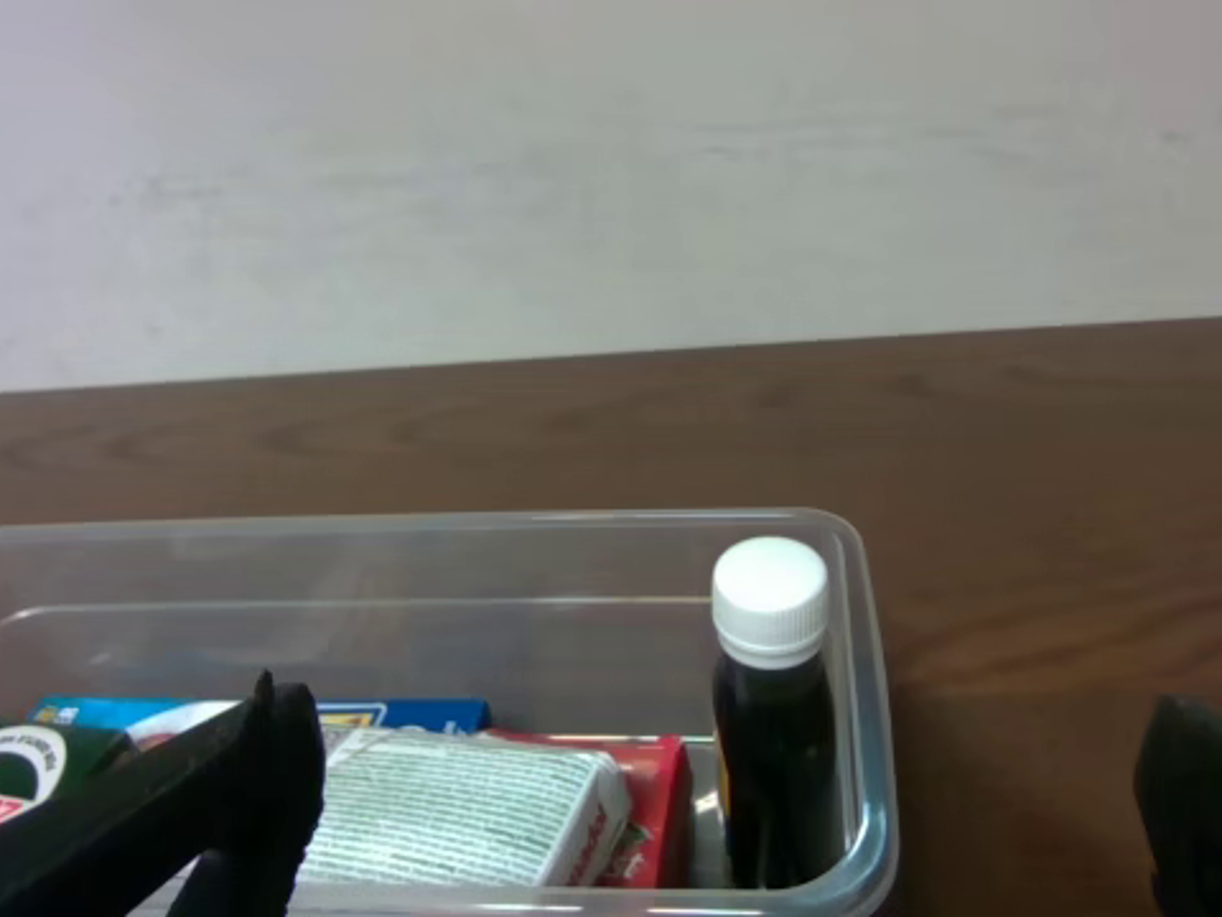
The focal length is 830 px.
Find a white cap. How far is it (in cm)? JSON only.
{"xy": [772, 569], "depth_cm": 19.8}
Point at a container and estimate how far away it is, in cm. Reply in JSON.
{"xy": [523, 610], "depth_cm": 27.9}
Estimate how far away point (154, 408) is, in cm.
57.8
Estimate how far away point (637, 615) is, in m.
0.276
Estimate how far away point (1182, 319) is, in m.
0.595
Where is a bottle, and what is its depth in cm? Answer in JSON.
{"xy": [772, 696], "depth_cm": 19.9}
